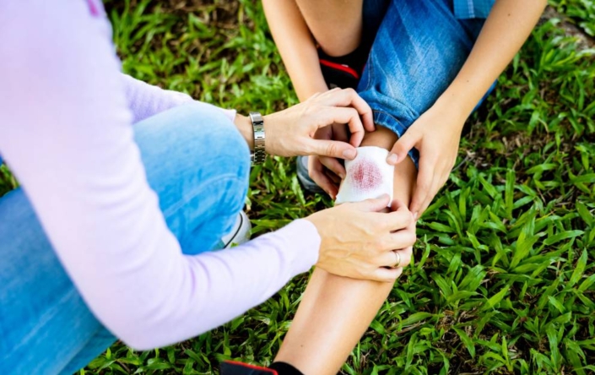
Q1. How much jaw opening does the white gauze pad require?
[A] 2.7 in
[B] 5.4 in
A1. A

Q2. How much distance separates the camera from the wristwatch?
[A] 130.0 in
[B] 72.9 in
[C] 231.8 in
[D] 40.9 in
A2. D

Q3. camera to the white shoe at (238, 231) distance pls
[A] 80.2 in
[B] 44.7 in
[C] 144.1 in
[D] 24.9 in
A3. B

